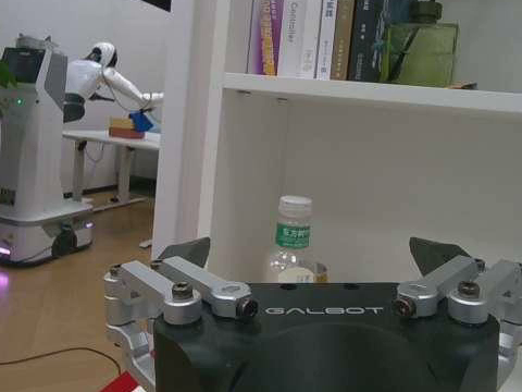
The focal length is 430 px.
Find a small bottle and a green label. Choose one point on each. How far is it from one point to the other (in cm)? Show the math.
Small bottle: at (290, 266), depth ≈ 49.2 cm
Green label: at (290, 236), depth ≈ 49.4 cm
Offset across the image ≈ 3.3 cm
Depth offset = 49.4 − 49.2 = 0.2 cm
Distance = √(offset across the image² + depth offset²) = √(3.3² + 0.2²) = 3.3 cm
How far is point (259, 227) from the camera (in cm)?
64.8
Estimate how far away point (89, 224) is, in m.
2.842
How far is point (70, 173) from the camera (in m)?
3.920
